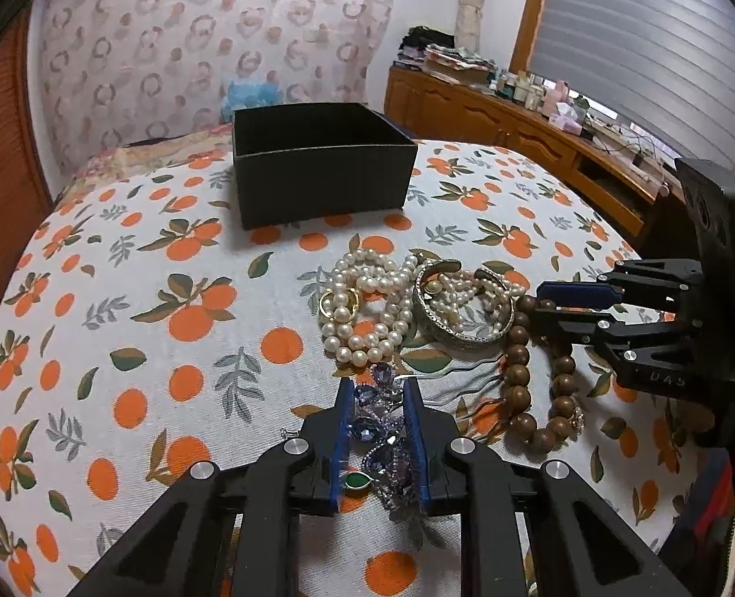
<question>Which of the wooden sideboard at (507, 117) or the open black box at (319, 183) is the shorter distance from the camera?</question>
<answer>Between the wooden sideboard at (507, 117) and the open black box at (319, 183), the one more in the foreground is the open black box.</answer>
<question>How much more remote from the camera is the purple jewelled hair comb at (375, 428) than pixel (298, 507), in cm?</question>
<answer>Depth-wise, the purple jewelled hair comb at (375, 428) exceeds pixel (298, 507) by 5.1 cm.</answer>
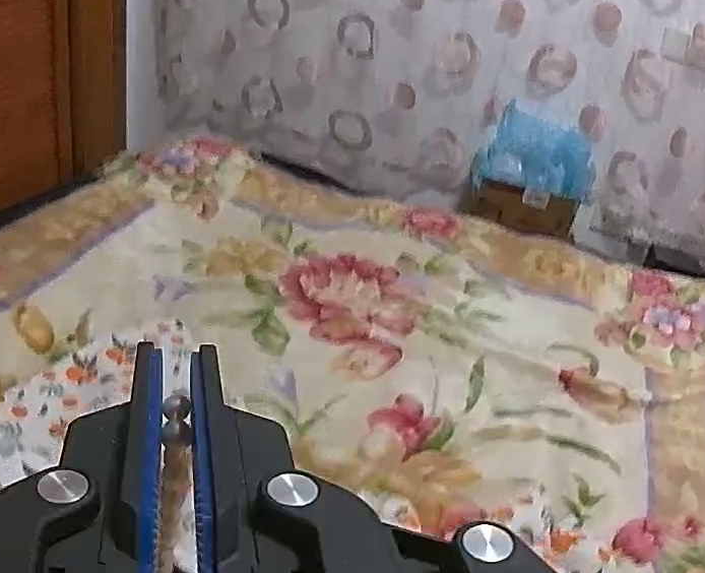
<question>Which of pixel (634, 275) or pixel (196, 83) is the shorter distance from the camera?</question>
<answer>Between pixel (634, 275) and pixel (196, 83), the one more in the foreground is pixel (634, 275).</answer>
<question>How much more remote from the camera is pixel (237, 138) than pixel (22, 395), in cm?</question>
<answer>Depth-wise, pixel (237, 138) exceeds pixel (22, 395) by 149.1 cm.</answer>
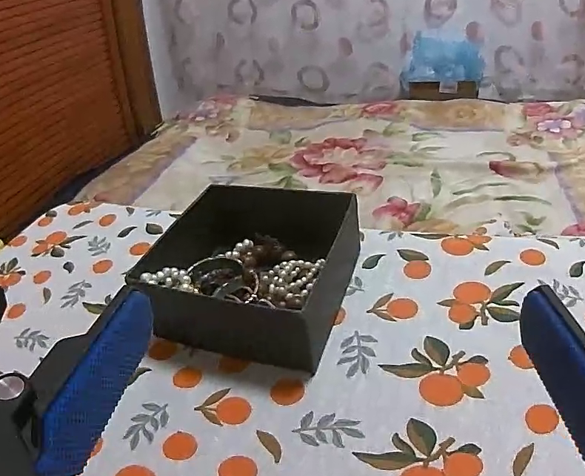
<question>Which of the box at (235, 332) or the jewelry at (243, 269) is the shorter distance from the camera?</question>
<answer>Between the box at (235, 332) and the jewelry at (243, 269), the one more in the foreground is the box.</answer>
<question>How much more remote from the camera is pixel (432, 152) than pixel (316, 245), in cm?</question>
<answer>Depth-wise, pixel (432, 152) exceeds pixel (316, 245) by 77.4 cm.</answer>
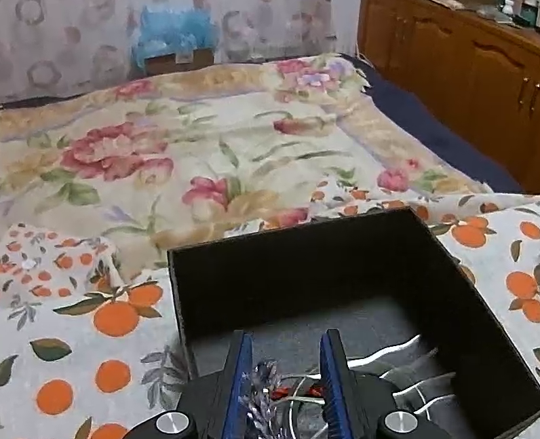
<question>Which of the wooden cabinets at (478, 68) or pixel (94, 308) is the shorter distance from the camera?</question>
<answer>Between the wooden cabinets at (478, 68) and pixel (94, 308), the one more in the foreground is pixel (94, 308).</answer>
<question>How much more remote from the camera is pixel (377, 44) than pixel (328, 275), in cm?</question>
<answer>Depth-wise, pixel (377, 44) exceeds pixel (328, 275) by 176.5 cm.</answer>
